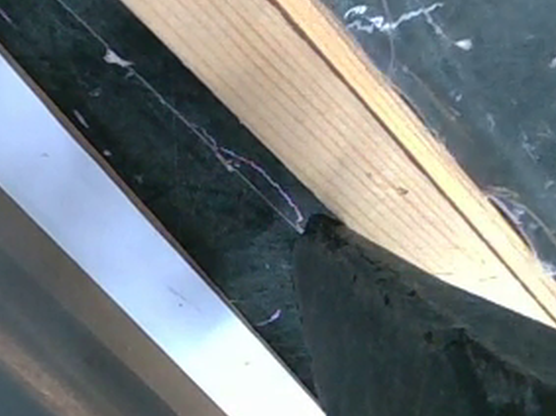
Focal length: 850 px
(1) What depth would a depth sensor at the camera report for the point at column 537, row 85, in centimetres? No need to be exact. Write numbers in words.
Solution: Sixteen centimetres
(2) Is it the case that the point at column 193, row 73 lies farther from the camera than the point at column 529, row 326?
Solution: Yes
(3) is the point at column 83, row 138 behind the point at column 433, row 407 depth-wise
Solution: Yes
